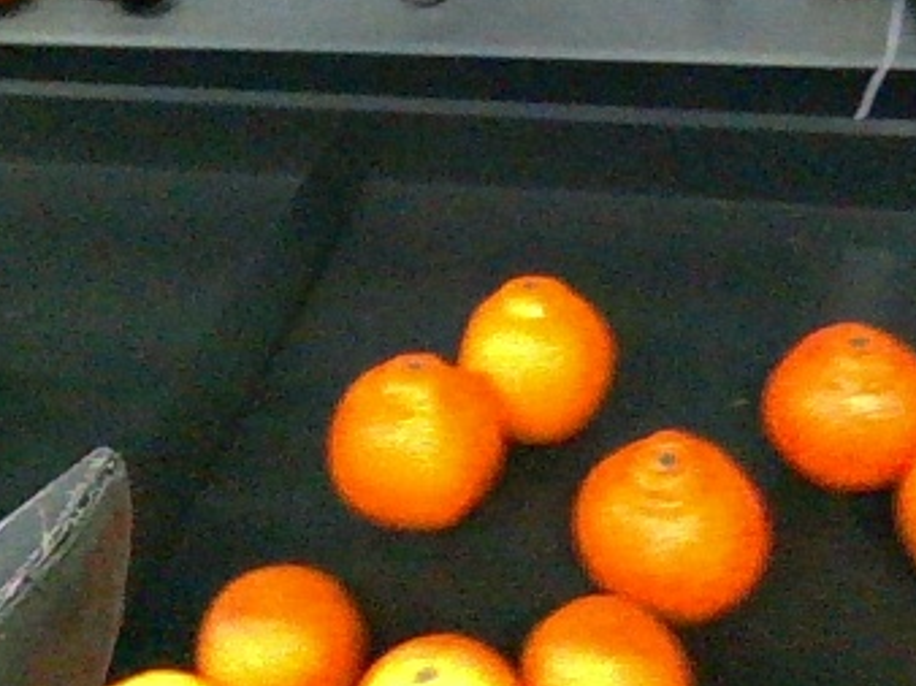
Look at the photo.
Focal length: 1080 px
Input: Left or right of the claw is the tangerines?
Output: Right.
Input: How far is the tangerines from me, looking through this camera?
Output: Approximately 52.0 centimetres.
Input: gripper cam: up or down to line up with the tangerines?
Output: Down.
